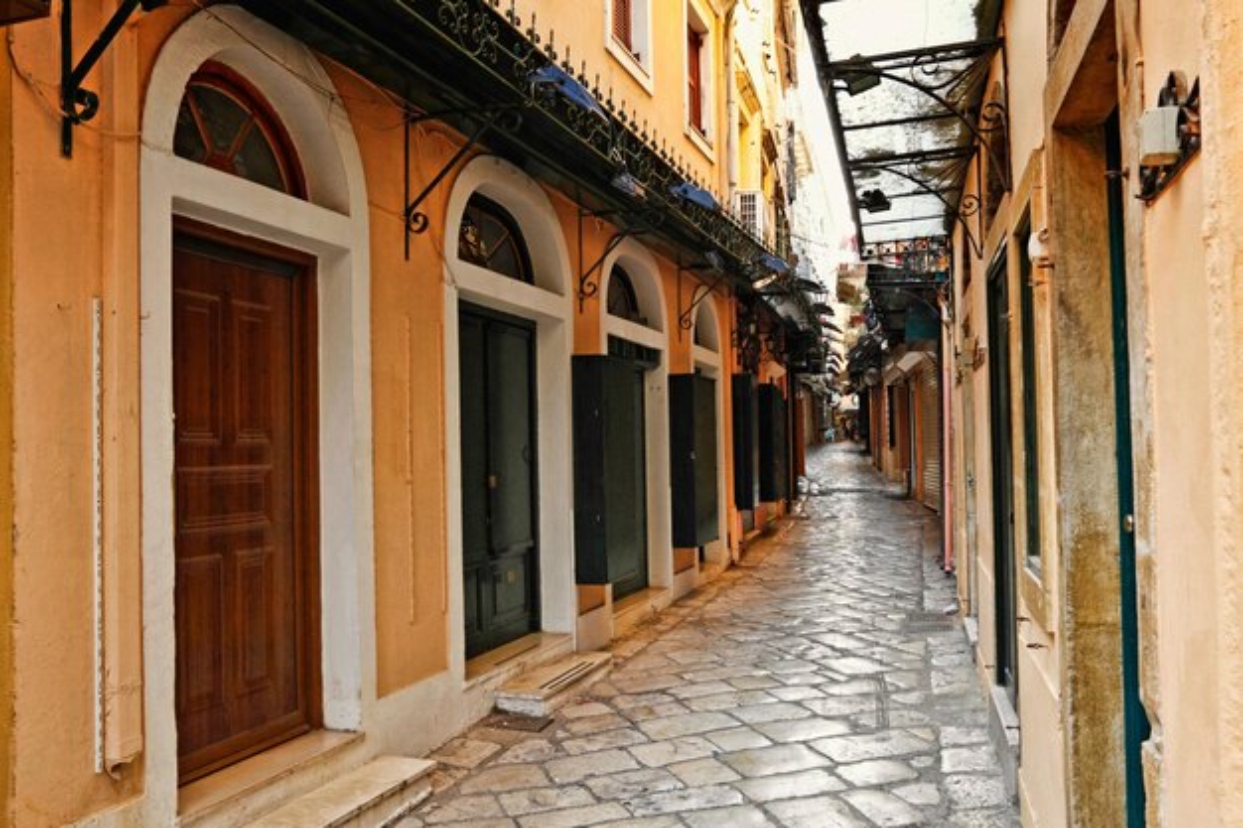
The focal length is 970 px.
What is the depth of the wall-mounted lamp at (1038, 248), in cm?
343.8
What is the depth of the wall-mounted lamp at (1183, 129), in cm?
186.2
